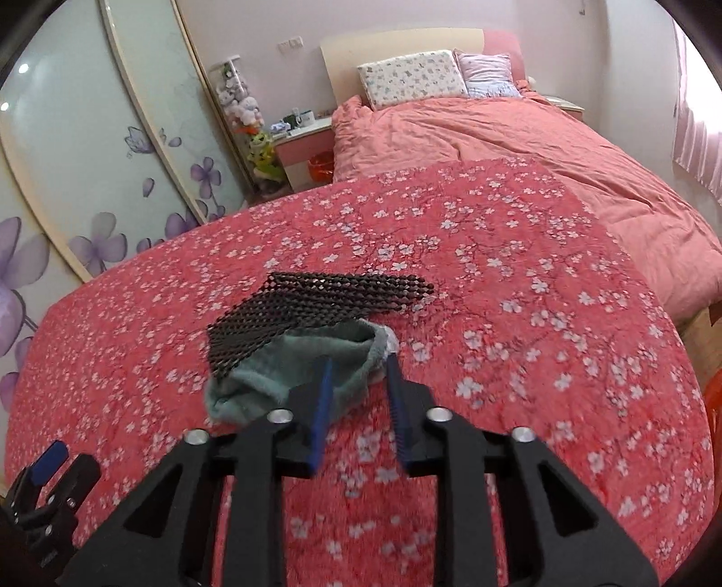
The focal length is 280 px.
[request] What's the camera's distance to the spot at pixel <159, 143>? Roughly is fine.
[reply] Estimated at 979 mm.
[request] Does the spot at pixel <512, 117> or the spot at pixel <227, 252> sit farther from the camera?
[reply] The spot at pixel <512, 117>.
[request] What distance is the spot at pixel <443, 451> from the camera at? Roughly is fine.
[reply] 63 mm.
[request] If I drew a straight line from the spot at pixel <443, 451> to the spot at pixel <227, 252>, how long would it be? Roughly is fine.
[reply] I'd say 263 mm.
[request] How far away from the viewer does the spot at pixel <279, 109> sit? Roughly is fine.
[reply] Approximately 1638 mm.
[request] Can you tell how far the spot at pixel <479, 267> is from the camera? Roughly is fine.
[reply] About 172 mm from the camera.
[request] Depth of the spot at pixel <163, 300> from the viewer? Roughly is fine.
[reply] I'd estimate 233 mm.
